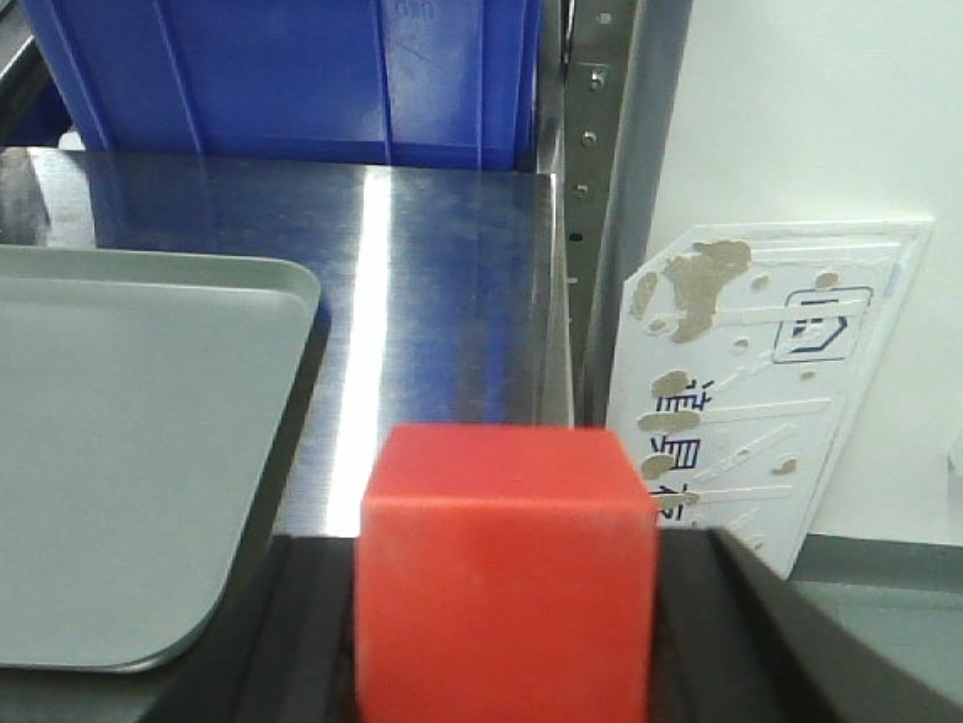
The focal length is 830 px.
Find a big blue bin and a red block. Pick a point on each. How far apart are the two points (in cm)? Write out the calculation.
Big blue bin: at (413, 78), depth ≈ 53.6 cm
Red block: at (505, 568), depth ≈ 9.1 cm
Gap in the image plane ≈ 21.2 cm
Depth gap = 53.6 - 9.1 = 44.5 cm
Total distance = √(gap in the image plane² + depth gap²) = √(21.2² + 44.5²) = 49.3 cm
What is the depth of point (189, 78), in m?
0.545
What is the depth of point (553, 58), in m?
0.682
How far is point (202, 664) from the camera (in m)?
0.084
